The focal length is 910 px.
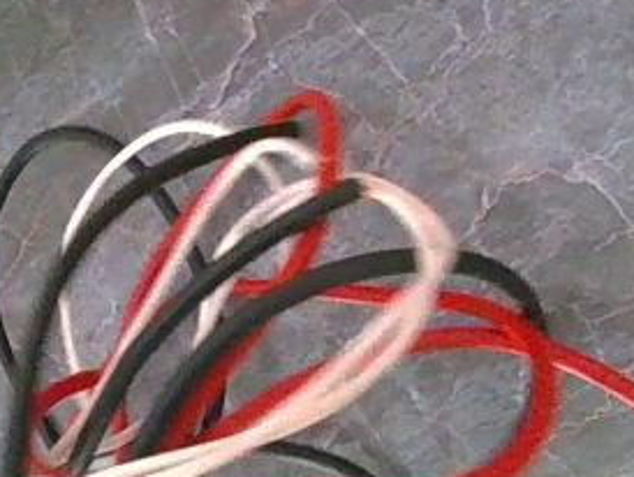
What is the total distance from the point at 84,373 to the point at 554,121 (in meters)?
0.105

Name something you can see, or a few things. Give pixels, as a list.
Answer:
- cables (262, 417)

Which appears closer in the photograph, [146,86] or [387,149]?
[387,149]

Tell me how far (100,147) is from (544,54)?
0.096 meters

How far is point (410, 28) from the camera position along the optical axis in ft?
0.527

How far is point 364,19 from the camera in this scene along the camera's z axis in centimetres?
16.5

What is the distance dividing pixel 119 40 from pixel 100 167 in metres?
0.027

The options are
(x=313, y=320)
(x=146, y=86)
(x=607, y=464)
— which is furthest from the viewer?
(x=146, y=86)

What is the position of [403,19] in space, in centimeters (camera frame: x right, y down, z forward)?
(1.5, -3.8, 16.1)

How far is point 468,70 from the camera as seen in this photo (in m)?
0.155

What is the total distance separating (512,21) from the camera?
0.151m

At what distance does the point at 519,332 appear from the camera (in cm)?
14.0

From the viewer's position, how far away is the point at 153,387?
0.609 ft

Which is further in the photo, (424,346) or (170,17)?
(170,17)

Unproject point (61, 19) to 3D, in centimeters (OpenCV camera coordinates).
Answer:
(-5.6, -4.8, 20.3)

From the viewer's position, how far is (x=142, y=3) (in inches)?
7.51

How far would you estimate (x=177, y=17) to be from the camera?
0.611ft

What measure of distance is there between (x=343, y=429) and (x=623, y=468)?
51mm
